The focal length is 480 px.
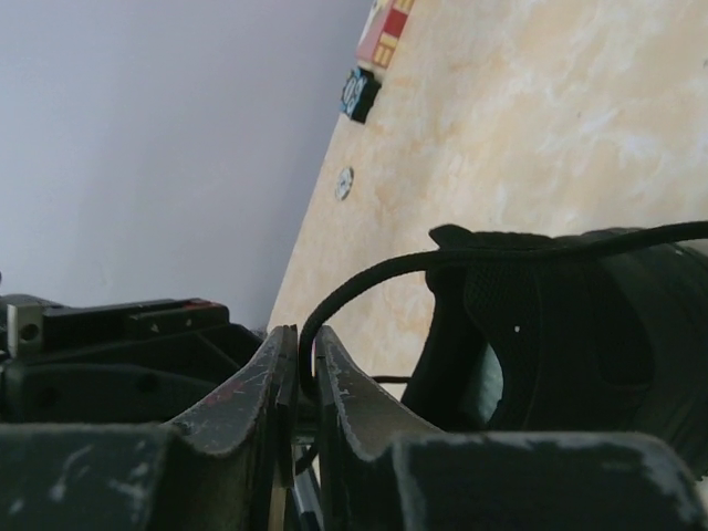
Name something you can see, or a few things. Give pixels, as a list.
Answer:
- taut lace strand [511, 246]

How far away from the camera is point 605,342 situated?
0.16 metres

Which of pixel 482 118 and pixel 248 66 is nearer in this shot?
pixel 482 118

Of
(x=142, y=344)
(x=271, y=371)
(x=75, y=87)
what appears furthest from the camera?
(x=75, y=87)

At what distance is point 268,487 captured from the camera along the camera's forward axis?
0.08 meters

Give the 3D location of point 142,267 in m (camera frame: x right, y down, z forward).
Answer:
(-0.310, 0.002, 0.678)

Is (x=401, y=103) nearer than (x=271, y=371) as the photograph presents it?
No

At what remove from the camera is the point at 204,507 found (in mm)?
46

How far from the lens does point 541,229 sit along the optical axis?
284 millimetres

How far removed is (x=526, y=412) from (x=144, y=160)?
0.61m

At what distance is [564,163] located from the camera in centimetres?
27.9

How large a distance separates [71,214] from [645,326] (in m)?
0.67

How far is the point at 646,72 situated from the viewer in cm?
24.6

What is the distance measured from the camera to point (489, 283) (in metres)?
0.15

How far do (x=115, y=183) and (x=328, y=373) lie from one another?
2.055 ft

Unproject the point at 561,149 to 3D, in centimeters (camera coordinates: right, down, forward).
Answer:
(11.8, -6.6, 28.4)

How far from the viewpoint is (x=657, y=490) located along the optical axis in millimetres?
32

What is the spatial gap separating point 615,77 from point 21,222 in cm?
67.6
